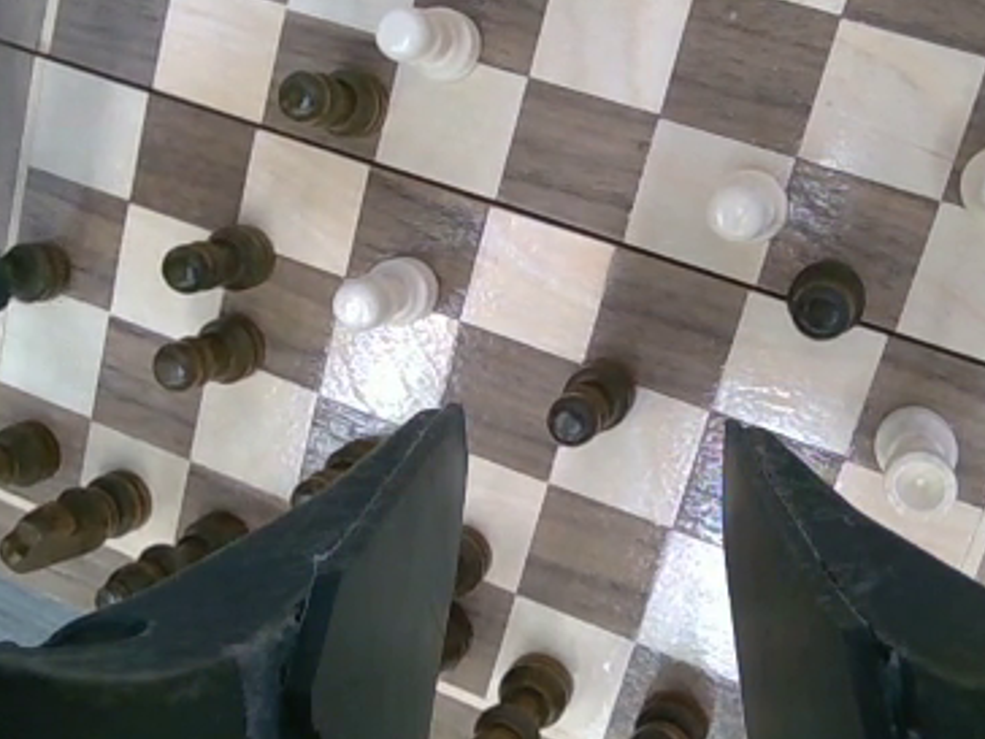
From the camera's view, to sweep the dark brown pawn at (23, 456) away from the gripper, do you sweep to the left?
Yes

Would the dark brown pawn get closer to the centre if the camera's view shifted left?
Yes

